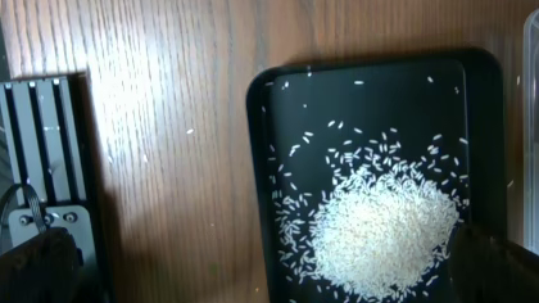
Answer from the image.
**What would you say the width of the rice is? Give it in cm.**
To fit around the rice, the fingers should spread 11.1 centimeters.

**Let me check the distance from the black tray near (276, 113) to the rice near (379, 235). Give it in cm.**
From the black tray to the rice it is 13.9 centimeters.

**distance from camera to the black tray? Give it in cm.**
The camera sees the black tray at a depth of 34.7 centimeters.

